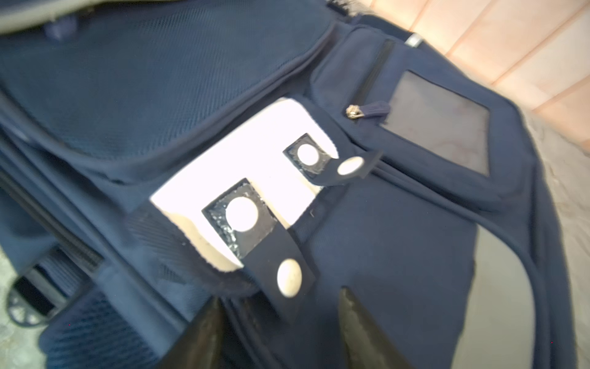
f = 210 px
From where the picture was taken, pixel column 401, row 73 is about 20.9 cm away.
The camera's distance to pixel column 203, row 101 comes out to 11.1 cm.
Judging by eye, pixel column 424, row 199 is 15.2 cm from the camera.
